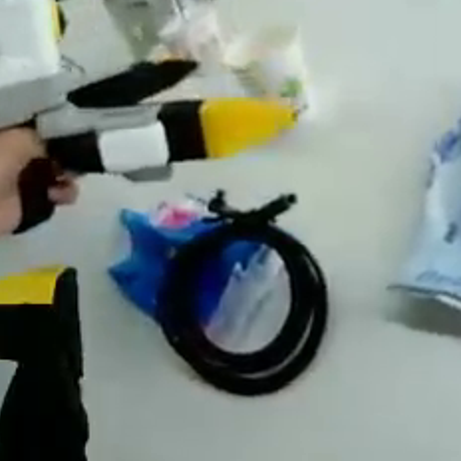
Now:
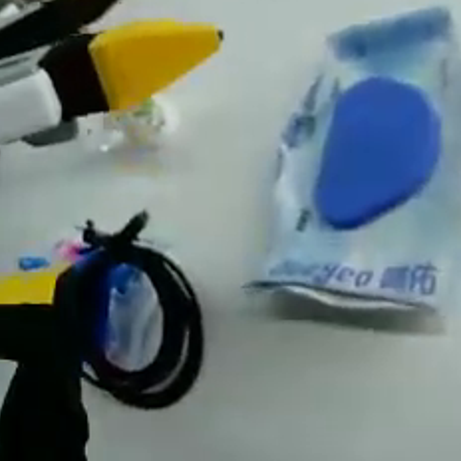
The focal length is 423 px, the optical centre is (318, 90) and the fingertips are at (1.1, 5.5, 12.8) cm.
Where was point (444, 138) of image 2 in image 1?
out of view
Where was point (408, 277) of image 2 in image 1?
out of view
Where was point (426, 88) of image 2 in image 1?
out of view
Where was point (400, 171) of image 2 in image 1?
out of view
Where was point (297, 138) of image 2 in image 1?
[450, 153]
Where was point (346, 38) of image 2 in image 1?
out of view
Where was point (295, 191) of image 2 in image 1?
[445, 204]
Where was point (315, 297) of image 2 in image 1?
out of view
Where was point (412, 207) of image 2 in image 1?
out of view
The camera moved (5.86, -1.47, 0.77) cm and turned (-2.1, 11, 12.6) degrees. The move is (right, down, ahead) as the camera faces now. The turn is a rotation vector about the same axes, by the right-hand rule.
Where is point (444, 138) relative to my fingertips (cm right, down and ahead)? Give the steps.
In image 1: out of view, so can't triangulate
Depth by eye ~ 23.5 cm
Right of the camera ~ 7.3 cm
Down from the camera ~ 2.8 cm
Offset = (right, down, depth) - fingertips = (7.3, 2.8, 23.5) - (1.1, 5.5, 12.8) = (6.2, -2.7, 10.7) cm
Between the fingers? no
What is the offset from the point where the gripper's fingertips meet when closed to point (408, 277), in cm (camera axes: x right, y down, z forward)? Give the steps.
In image 1: out of view, so can't triangulate
Depth by eye ~ 18.0 cm
Right of the camera ~ 4.2 cm
Down from the camera ~ 8.7 cm
Offset = (right, down, depth) - fingertips = (4.2, 8.7, 18.0) - (1.1, 5.5, 12.8) = (3.1, 3.2, 5.2) cm
Between the fingers? no
